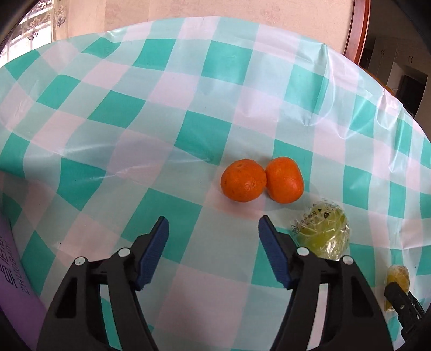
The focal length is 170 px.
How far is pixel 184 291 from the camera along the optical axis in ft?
0.327

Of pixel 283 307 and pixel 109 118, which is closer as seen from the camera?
pixel 283 307

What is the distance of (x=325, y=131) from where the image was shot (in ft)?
0.620

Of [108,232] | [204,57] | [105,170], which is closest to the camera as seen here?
[108,232]

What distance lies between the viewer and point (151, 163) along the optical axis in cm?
16.9

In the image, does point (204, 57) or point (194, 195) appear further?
point (204, 57)

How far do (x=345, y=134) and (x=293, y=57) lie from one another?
0.130 m

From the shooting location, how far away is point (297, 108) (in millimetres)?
188

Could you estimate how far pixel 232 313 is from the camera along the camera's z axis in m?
0.091

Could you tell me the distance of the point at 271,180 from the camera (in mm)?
146

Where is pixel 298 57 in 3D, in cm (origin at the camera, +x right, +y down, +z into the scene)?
(11.1, -15.9, 15.7)

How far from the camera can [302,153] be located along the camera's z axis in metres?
0.191

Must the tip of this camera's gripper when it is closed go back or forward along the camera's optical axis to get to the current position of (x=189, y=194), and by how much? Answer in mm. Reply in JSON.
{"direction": "forward", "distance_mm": 27}

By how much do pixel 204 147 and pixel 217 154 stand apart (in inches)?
0.67

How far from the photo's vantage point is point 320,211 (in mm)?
120

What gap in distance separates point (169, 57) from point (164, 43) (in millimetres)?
32

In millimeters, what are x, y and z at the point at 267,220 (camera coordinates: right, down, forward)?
(35, 28, 102)

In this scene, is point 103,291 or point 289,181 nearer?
point 103,291

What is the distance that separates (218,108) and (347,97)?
19.2 cm

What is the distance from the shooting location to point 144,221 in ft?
0.439

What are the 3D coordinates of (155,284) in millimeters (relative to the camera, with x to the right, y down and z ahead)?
(-45, 80, 100)

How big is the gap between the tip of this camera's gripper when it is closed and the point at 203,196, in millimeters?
34

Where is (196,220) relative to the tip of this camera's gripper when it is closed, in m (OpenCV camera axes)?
(-0.016, 0.002, 0.010)

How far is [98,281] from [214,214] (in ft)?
0.362

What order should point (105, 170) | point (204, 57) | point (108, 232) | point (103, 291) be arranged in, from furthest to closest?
point (204, 57) → point (105, 170) → point (108, 232) → point (103, 291)

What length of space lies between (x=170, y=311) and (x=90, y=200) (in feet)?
0.433

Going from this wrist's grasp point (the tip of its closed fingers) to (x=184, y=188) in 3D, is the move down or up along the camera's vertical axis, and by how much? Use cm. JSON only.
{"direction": "up", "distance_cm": 2.4}
